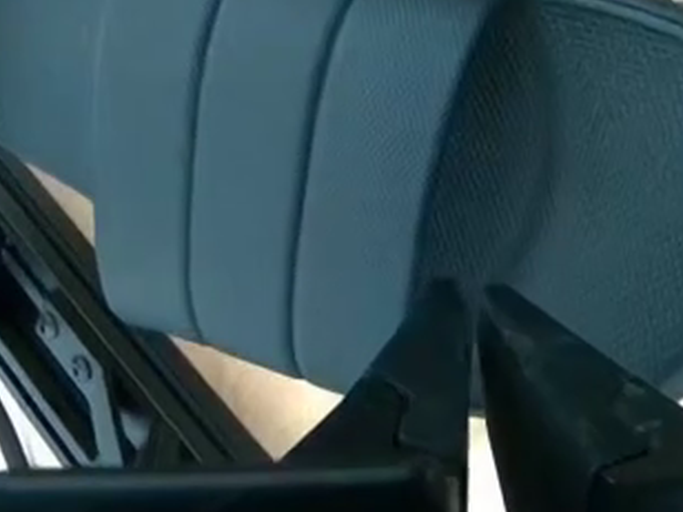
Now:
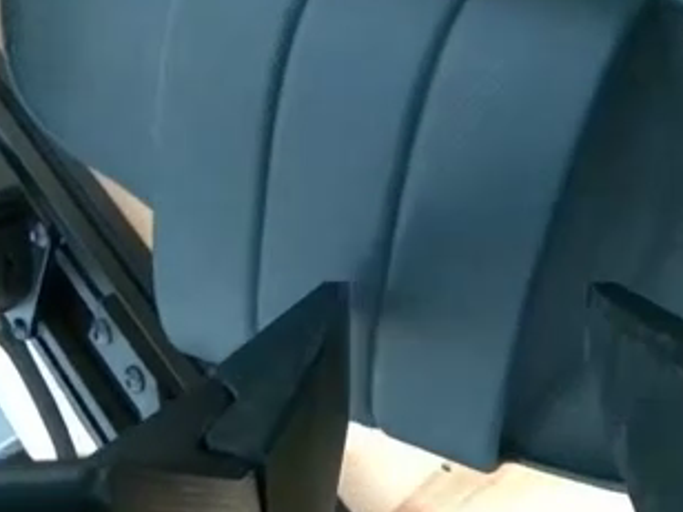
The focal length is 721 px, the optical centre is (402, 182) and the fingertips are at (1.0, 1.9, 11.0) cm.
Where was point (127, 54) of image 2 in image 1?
[65, 54]
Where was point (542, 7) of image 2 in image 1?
[418, 1]
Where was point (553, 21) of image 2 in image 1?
[432, 7]
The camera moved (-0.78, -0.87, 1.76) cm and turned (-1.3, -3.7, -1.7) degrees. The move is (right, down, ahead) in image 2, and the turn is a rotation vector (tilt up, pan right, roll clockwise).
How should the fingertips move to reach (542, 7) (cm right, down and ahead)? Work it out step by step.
In image 1: (418, 1)
Lens distortion: small
Without the rotation = (418, 1) rotated by (1.3, 3.7, 1.7) degrees = (471, -16)
Disparity in x = 471 - 542 = -71 px
Pixels from centre = 471 - 402 = 69 px
Depth = (focal length * move right - pixels from centre * move ahead) / disparity = (721 * (-0.78) - 69 * 1.76) / (-71) = (-562.38 - 121.44) / (-71) = -683.82 / (-71) = 9.6 cm
Right of the camera = (x - centre x) * depth / focal length = (542 - 402) * 9.6 / 721 = 1.9 cm
Down from the camera = (y - centre y) * depth / focal length = (7 - 182) * 9.6 / 721 = -2.3 cm
From the fingertips = (right, down, depth) - fingertips = (1.9, -2.3, 9.6) - (1.0, 1.9, 11.0) = (0.9, -4.2, -1.4) cm
Between the fingers? no
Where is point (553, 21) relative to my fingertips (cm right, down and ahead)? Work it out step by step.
In image 1: (432, 7)
Lens distortion: small
Without the rotation = (432, 7) rotated by (1.3, 3.7, 1.7) degrees = (485, -10)
Disparity in x = 485 - 553 = -68 px
Pixels from centre = 485 - 402 = 83 px
Depth = (focal length * move right - pixels from centre * move ahead) / disparity = (721 * (-0.78) - 83 * 1.76) / (-68) = (-562.38 - 146.08) / (-68) = -708.46 / (-68) = 10.4 cm
Right of the camera = (x - centre x) * depth / focal length = (553 - 402) * 10.4 / 721 = 2.2 cm
Down from the camera = (y - centre y) * depth / focal length = (21 - 182) * 10.4 / 721 = -2.3 cm
From the fingertips = (right, down, depth) - fingertips = (2.2, -2.3, 10.4) - (1.0, 1.9, 11.0) = (1.2, -4.2, -0.6) cm
Between the fingers? no
